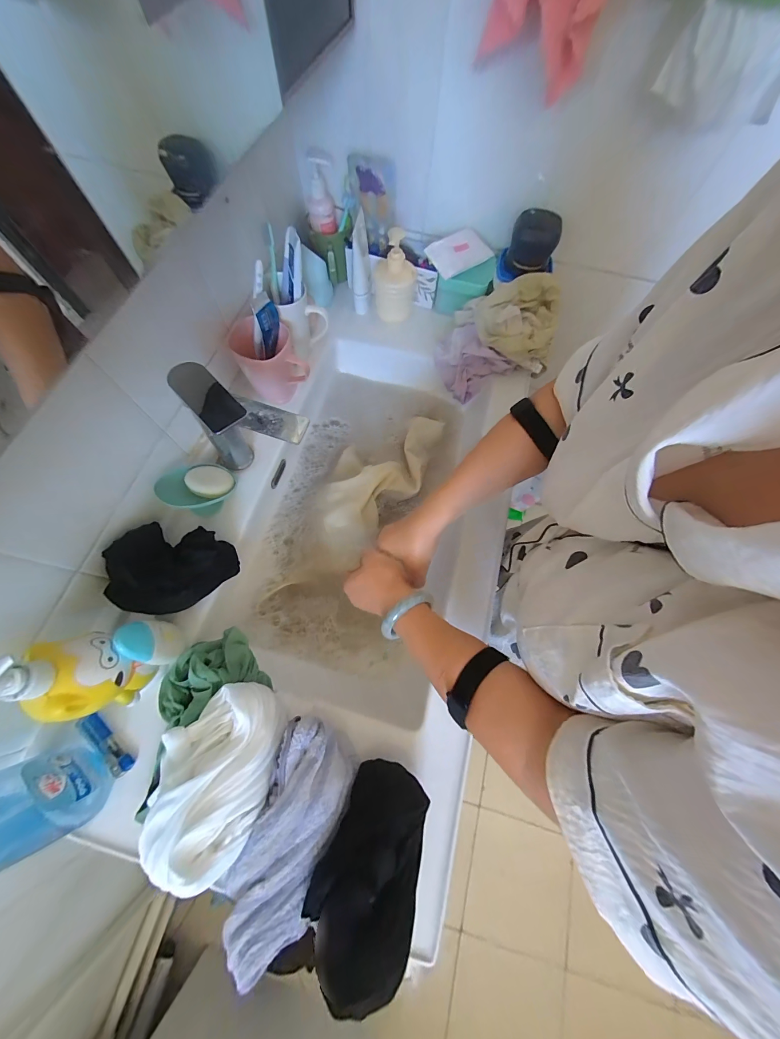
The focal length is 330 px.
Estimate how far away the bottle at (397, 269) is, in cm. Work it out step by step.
Opposite edges: (392, 228), (397, 323)
Real span ≈ 17.1 cm
Span in pixels = √((397 − 392)² + (323 − 228)²) = 95 px
Depth = focal length × real span / span in pixels = 330 × 17.1 / 95 = 59.4 cm
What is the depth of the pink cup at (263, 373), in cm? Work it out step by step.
Opposite edges: (241, 317), (289, 402)
Real span ≈ 16.1 cm
Span in pixels = √((289 − 241)² + (402 − 317)²) = 98 px
Depth = focal length × real span / span in pixels = 330 × 16.1 / 98 = 54.2 cm
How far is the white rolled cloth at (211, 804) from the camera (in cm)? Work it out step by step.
Opposite edges: (239, 683), (179, 898)
Real span ≈ 21.4 cm
Span in pixels = √((239 − 179)² + (898 − 683)²) = 223 px
Depth = focal length × real span / span in pixels = 330 × 21.4 / 223 = 31.7 cm
